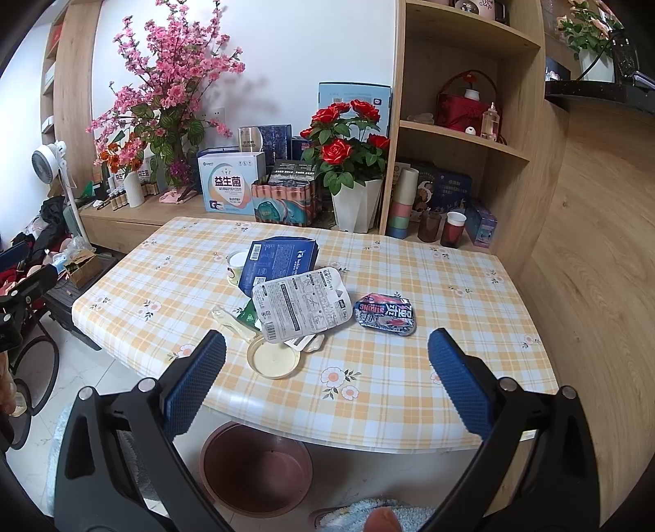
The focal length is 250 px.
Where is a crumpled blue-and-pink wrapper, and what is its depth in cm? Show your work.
Location: (385, 314)
Endpoints: (354, 312), (415, 316)
Size in the image = √((415 − 354)² + (316 − 312)²) = 61 px
Real size ≈ 12.0 cm
Distance from the camera = focal length × real size ÷ size in the image = 250 × 12.0 ÷ 61 = 49.2 cm
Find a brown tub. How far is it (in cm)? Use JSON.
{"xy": [256, 471], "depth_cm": 54.6}
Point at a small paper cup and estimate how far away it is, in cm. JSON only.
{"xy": [238, 266], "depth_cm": 53.3}
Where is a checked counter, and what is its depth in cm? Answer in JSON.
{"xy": [409, 393], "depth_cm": 35.4}
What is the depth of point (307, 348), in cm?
41.4
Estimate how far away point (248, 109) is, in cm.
96.0
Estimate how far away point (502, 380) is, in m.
0.07
